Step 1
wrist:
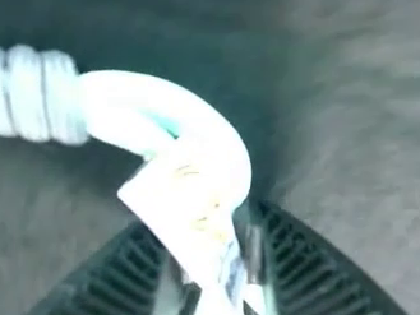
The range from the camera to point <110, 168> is 13.0 cm.
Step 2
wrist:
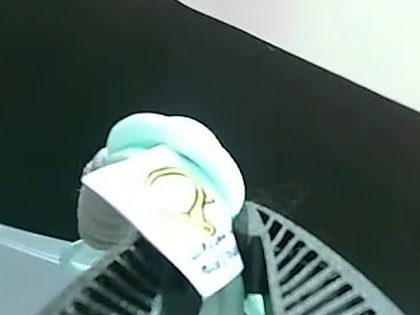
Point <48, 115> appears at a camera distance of 49.3 cm.
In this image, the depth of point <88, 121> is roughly 49.2 cm.
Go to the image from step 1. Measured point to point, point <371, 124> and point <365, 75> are 1.1 cm apart.
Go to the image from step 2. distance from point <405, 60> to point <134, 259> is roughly 46.0 cm
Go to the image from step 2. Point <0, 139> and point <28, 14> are 14.9 cm apart.
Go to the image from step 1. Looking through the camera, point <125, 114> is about 11.5 cm away.
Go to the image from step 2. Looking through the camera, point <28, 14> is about 56.2 cm away.
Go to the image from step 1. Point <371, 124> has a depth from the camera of 12.4 cm.
